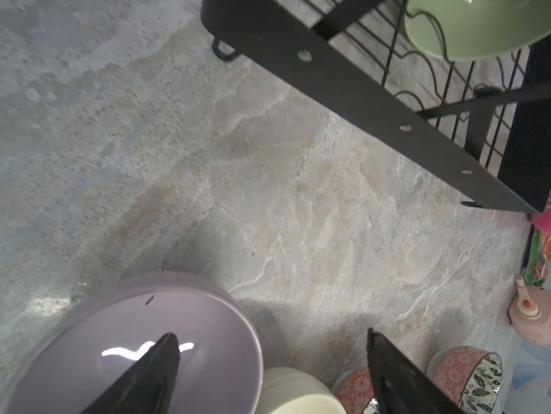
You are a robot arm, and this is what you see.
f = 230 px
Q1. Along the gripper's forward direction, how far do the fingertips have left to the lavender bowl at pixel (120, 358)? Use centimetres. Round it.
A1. About 4 centimetres, forward only.

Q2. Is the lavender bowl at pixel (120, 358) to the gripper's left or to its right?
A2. Should be left.

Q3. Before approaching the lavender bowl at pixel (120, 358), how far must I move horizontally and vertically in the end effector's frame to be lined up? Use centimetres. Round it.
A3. Move the gripper 11 centimetres left and 7 centimetres down.

